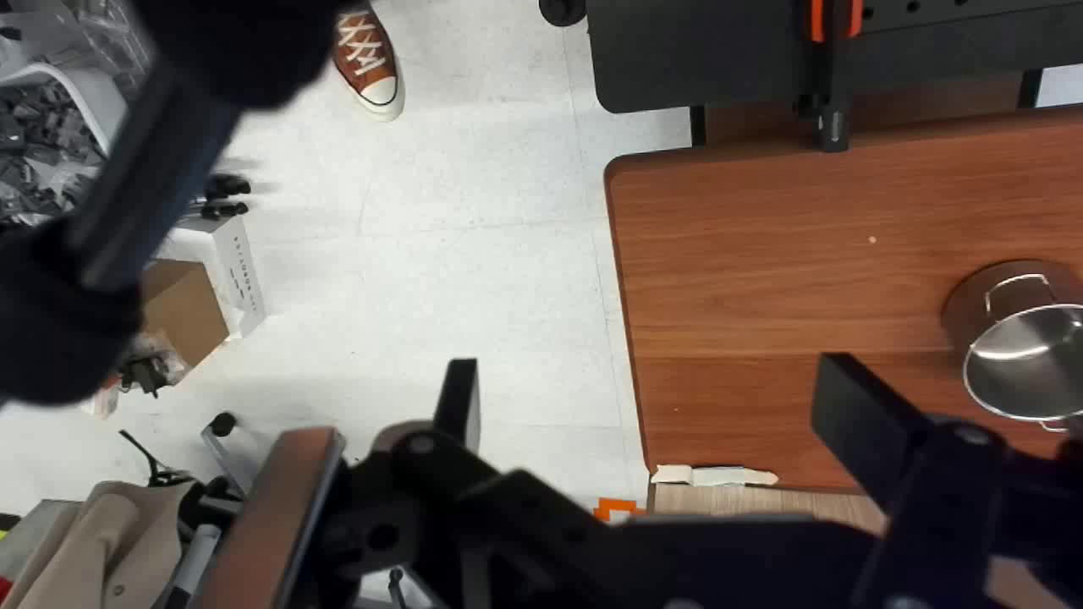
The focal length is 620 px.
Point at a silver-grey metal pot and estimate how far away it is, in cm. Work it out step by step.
Position in the image: (1013, 309)
Opposite edges: (1012, 261), (1012, 418)
Size in pixels = 418 - 261 = 157 px
Actual size ≈ 11.2 cm
Depth = focal length * actual size / size in pixels = 620 * 11.2 / 157 = 44.2 cm
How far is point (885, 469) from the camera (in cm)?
13.1
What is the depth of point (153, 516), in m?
1.67
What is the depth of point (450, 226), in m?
1.49
